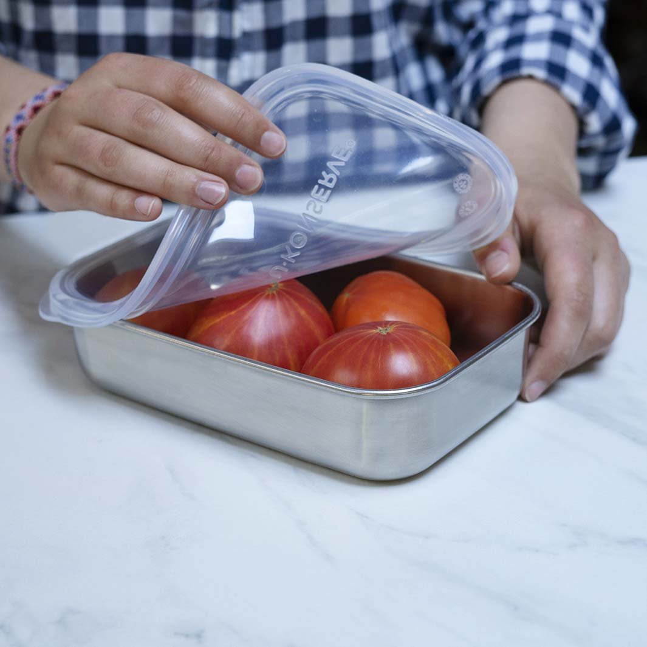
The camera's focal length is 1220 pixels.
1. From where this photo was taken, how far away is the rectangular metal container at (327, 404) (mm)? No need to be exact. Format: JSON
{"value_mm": 463}
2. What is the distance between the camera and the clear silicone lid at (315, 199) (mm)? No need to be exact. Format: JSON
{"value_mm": 510}
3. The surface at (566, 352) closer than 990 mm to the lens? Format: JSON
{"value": true}
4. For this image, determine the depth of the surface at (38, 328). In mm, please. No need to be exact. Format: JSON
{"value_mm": 609}
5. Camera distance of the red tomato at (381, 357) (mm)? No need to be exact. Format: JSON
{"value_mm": 476}
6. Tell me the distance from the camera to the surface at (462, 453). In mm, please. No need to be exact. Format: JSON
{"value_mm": 502}
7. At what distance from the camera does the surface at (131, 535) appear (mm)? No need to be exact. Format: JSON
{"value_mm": 459}
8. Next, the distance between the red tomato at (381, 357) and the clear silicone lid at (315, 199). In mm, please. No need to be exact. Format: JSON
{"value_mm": 78}
